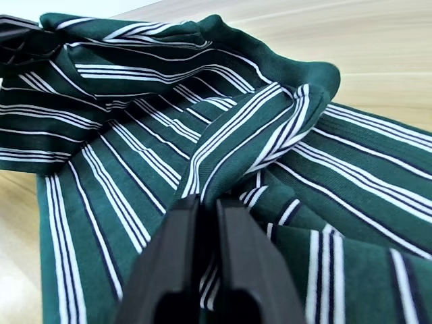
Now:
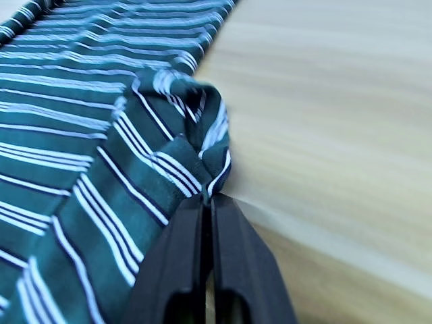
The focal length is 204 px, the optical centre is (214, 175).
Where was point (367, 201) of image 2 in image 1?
out of view
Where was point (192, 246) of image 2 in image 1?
on the gripper
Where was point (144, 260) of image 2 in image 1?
on the gripper
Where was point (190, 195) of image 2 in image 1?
moved
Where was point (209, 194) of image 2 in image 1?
on the gripper
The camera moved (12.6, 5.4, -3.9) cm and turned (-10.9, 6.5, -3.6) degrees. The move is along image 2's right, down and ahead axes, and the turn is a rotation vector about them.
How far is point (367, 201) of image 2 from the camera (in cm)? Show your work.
Same point in image 1: out of view, so can't triangulate
Estimated depth: about 9.3 cm
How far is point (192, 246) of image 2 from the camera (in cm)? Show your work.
Same point in image 1: it moves with the camera, so can't triangulate
Estimated depth: about 6.6 cm
